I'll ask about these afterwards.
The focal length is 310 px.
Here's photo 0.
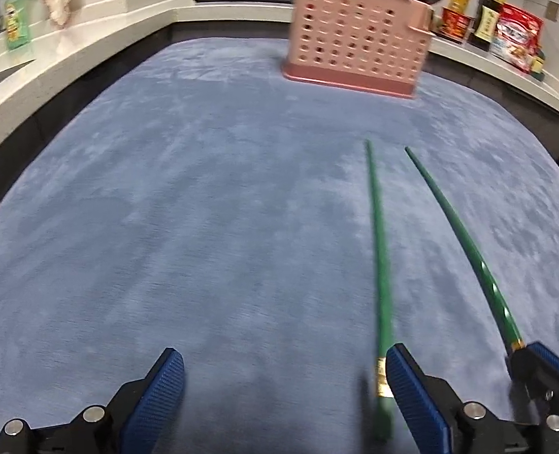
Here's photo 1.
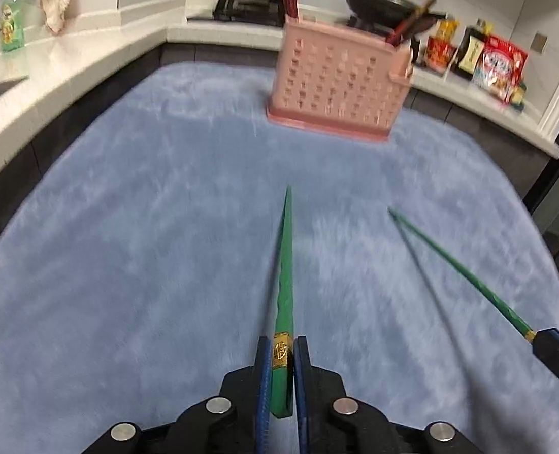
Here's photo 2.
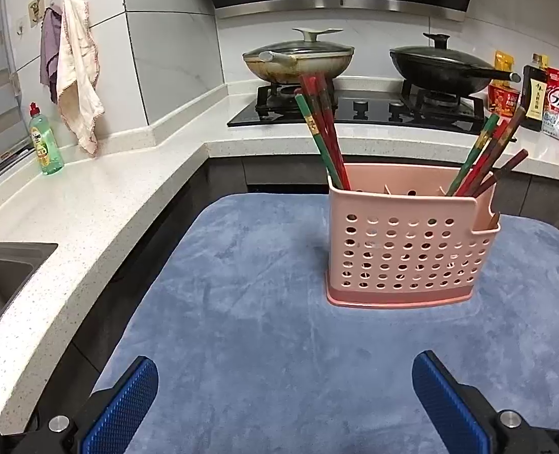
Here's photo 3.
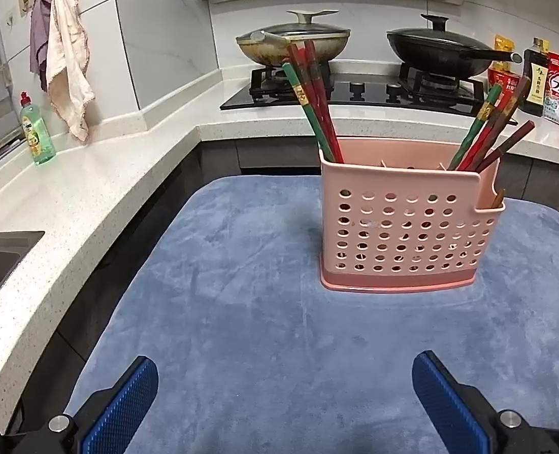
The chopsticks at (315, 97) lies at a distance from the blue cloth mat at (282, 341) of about 0.219 m.
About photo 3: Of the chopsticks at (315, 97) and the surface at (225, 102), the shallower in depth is the chopsticks at (315, 97).
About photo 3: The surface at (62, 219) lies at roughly 0.397 m from the camera.
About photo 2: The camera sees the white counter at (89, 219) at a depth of 0.447 m.
